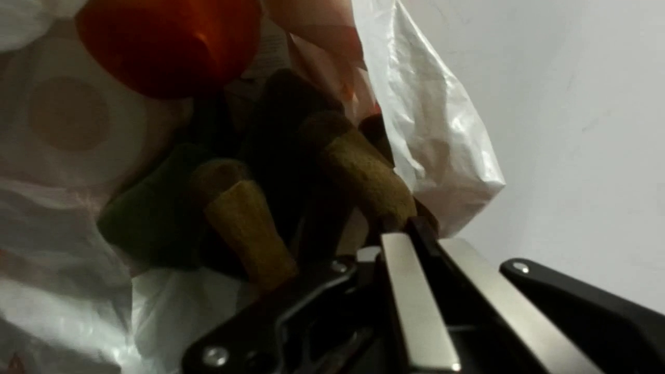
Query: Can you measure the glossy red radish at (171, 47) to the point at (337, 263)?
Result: 12.8 centimeters
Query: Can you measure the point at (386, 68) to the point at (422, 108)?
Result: 2.5 centimeters
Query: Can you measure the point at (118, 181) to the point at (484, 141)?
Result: 22.6 centimeters
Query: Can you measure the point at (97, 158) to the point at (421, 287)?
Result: 23.2 centimeters
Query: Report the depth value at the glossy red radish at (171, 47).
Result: 17.4 centimeters
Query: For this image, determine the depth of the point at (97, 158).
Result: 24.6 centimeters
